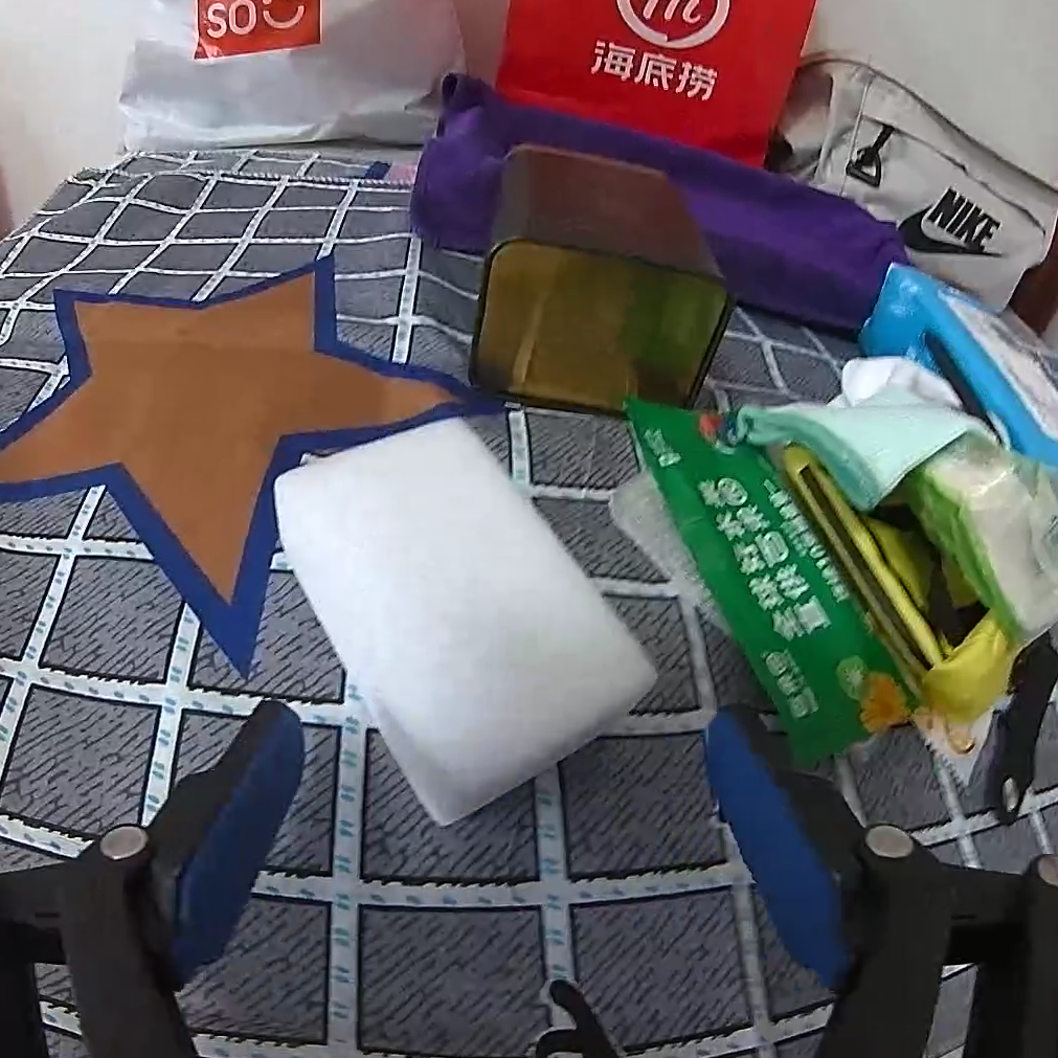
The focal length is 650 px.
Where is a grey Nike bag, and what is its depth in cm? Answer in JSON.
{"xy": [972, 215], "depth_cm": 41.8}
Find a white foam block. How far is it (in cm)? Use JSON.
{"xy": [490, 658], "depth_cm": 12.1}
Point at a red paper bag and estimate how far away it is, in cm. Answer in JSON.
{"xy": [681, 16], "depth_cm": 34.1}
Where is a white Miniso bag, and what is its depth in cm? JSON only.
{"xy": [379, 106], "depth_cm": 35.1}
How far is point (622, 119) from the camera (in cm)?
41.3
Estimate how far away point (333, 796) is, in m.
0.125
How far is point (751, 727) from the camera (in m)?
0.098
